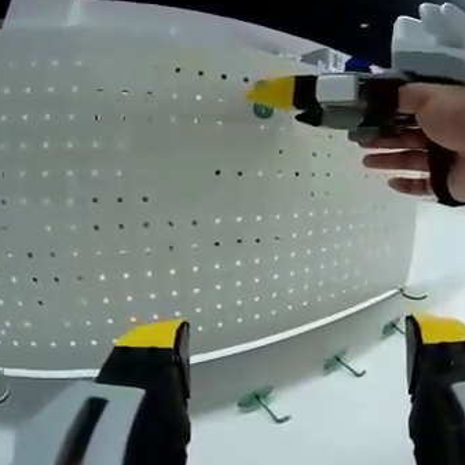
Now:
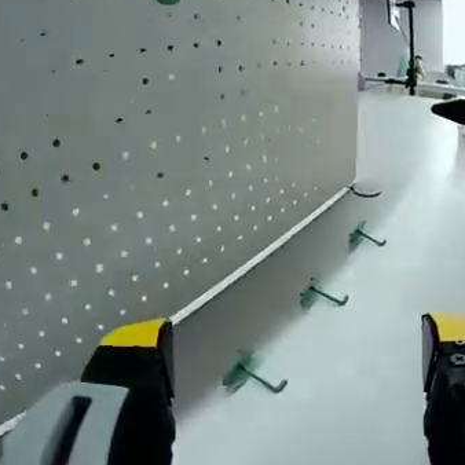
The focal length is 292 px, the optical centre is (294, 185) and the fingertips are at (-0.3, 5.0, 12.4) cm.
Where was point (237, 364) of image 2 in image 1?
[254, 393]
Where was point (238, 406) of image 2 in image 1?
[244, 425]
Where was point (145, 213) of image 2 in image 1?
[199, 269]
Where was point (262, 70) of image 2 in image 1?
[328, 177]
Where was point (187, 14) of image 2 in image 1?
[277, 127]
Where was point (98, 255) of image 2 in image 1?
[154, 287]
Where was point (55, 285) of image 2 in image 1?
[114, 294]
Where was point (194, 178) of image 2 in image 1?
[245, 253]
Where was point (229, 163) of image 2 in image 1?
[277, 248]
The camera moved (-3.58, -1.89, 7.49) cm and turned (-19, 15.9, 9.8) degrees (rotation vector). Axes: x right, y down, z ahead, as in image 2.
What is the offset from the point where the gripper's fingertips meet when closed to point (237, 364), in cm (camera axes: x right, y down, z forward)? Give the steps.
Same point in image 1: (254, 393)
Lens distortion: too large to triangulate
Depth ≈ 20.8 cm
Right of the camera ≈ -4.8 cm
Down from the camera ≈ 15.0 cm
From the fingertips = (right, down, depth) - fingertips = (-4.8, 15.0, 20.8) - (-0.3, 5.0, 12.4) = (-4.5, 10.0, 8.4) cm
Is that point where the fingertips would close? no
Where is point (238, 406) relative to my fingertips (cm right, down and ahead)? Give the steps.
Same point in image 1: (244, 425)
Lens distortion: too large to triangulate
Depth ≈ 18.0 cm
Right of the camera ≈ -4.5 cm
Down from the camera ≈ 17.6 cm
From the fingertips = (right, down, depth) - fingertips = (-4.5, 17.6, 18.0) - (-0.3, 5.0, 12.4) = (-4.2, 12.6, 5.6) cm
Is that point where the fingertips would close? no
